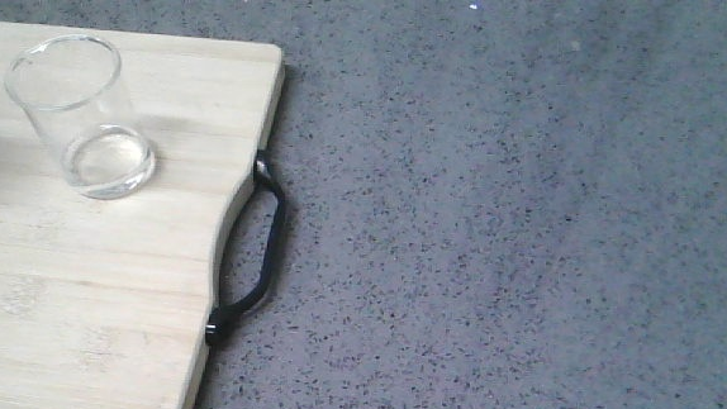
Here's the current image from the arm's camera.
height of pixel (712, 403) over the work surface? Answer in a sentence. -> It's 0.000 m up.
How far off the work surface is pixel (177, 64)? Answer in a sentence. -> It's 0.017 m up.
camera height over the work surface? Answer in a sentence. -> It's 0.255 m up.
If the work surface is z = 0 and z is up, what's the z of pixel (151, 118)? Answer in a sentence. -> Its height is 0.017 m.
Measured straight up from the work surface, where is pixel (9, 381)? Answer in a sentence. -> It's 0.018 m up.
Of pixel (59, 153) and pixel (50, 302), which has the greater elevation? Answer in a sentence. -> Pixel (59, 153) is higher.
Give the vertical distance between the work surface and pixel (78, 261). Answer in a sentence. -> It's 0.017 m up.
